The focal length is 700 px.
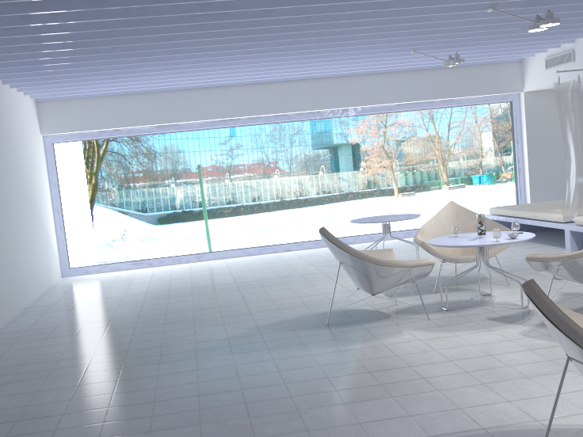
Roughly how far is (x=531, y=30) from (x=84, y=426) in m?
5.17

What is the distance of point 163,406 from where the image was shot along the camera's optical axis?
151 inches

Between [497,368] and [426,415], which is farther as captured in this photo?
[497,368]

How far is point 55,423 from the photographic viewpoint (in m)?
3.70

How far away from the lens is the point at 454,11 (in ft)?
20.9

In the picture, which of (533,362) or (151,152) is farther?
(151,152)

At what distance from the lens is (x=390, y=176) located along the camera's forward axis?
1220 centimetres

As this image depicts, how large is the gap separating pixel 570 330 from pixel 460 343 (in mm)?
2279

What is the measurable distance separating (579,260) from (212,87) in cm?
642

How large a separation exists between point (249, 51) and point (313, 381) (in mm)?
4460

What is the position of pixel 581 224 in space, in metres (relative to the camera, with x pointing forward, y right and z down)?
(7.53, 3.09, 0.07)

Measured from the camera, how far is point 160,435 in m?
3.38

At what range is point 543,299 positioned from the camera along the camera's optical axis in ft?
7.97

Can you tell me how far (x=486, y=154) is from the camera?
12.4 m

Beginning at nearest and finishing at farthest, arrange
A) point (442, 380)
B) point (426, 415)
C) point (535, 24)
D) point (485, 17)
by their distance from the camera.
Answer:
point (426, 415)
point (442, 380)
point (535, 24)
point (485, 17)

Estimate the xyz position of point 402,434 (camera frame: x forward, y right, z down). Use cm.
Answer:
(313, 50, 97)

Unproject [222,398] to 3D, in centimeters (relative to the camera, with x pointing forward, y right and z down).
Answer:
(387, -39, 100)

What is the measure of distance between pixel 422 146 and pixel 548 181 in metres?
2.33

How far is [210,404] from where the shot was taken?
12.4 ft

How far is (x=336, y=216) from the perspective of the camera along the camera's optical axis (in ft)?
39.7

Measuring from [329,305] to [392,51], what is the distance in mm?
3706

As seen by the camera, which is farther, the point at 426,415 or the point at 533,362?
the point at 533,362

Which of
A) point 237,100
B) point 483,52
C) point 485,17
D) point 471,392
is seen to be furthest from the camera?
point 237,100
